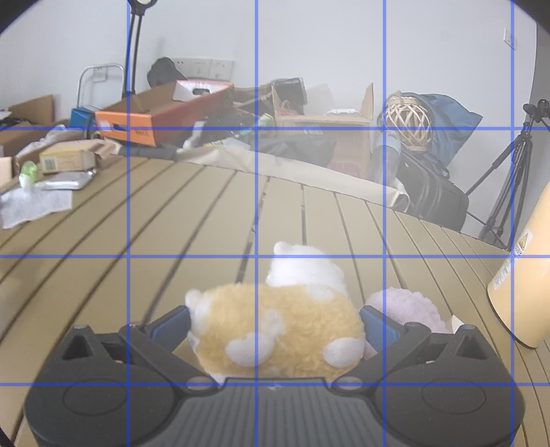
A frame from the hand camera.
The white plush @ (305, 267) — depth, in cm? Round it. 16 centimeters.
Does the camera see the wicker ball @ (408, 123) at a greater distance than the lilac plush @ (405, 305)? Yes.
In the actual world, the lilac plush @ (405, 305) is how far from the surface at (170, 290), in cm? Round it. 18 centimeters.
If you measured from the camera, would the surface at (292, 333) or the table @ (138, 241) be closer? The surface at (292, 333).
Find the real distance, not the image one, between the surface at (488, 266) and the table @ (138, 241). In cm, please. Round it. 56 centimeters.
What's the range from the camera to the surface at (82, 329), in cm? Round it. 7 centimeters.
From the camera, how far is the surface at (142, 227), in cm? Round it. 26 centimeters.
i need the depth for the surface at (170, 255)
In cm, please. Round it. 23 centimeters.
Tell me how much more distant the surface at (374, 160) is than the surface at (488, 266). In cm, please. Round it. 20 centimeters.
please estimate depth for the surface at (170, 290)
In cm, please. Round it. 20 centimeters.
